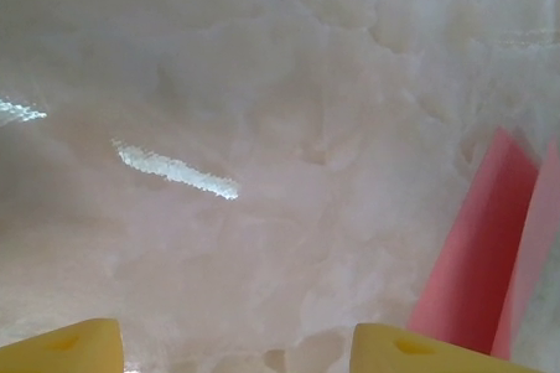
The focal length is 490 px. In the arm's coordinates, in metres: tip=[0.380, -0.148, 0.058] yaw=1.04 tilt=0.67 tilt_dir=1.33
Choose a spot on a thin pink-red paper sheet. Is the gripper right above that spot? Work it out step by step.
Thin pink-red paper sheet: pixel (471, 305)
Where the gripper would land: (139, 262)
Offset right in the image ≈ 0.170 m
Offset up in the image ≈ -0.071 m
Image right, in the arm's axes = (cos(yaw), sin(yaw)) = (cos(1.04), sin(1.04)) = (0.506, 0.862)
Image up, in the arm's axes = (-sin(yaw), cos(yaw)) = (-0.862, 0.506)
Move = offset right × image right + offset up × image up = 0.170 × (0.506, 0.862) + (-0.071) × (-0.862, 0.506) = (0.147, 0.111) m
Target = tip + move = (0.380, -0.148) + (0.147, 0.111) = (0.527, -0.037) m
Distance to move = √(0.147² + 0.111²) = 0.184 m
Lined up (within 0.02 m)? 0.184 ≥ 0.02, so no
